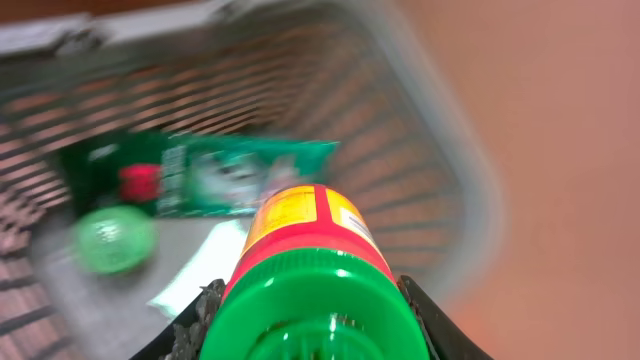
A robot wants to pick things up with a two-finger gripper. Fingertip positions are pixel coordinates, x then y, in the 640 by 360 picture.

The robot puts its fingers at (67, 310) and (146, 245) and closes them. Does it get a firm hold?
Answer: No

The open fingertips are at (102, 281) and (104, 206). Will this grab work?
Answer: Yes

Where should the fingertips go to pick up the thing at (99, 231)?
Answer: [[80, 275], [152, 213]]

